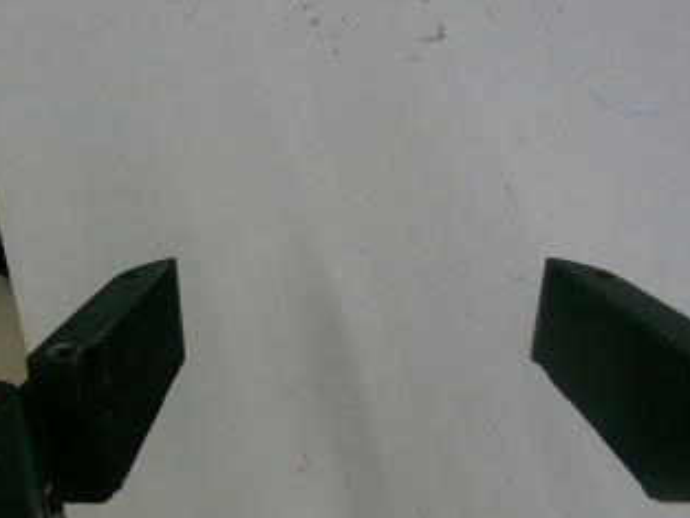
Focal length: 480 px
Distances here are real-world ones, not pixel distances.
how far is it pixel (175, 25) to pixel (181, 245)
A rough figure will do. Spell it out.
Twelve centimetres.
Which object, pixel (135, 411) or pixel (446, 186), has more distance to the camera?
Pixel (446, 186).
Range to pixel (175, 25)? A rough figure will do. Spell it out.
Twenty-five centimetres.
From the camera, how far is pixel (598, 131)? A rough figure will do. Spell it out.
Twenty-five centimetres.
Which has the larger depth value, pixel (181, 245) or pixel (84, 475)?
Pixel (181, 245).
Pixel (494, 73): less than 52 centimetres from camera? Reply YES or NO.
YES.
